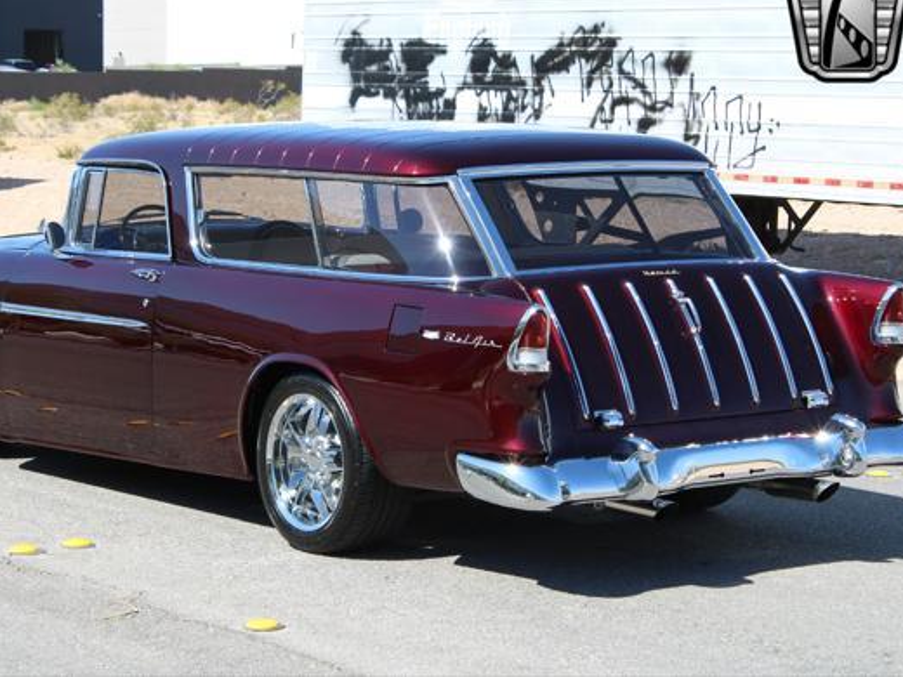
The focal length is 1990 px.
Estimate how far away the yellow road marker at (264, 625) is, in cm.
650.0
